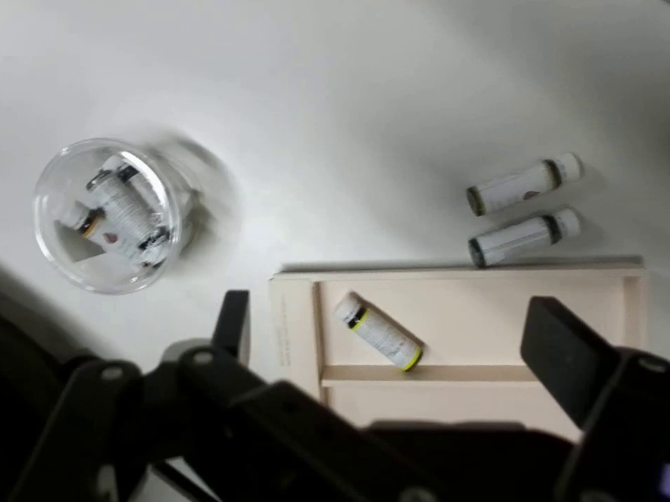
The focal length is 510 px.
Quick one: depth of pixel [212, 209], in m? 0.437 metres
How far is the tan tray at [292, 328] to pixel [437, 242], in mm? 139 millimetres
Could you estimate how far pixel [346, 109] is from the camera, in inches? 16.3 inches
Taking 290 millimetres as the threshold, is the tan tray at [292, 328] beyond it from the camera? yes
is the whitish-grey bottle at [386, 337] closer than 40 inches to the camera yes
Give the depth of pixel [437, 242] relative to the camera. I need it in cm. 42.9 centimetres
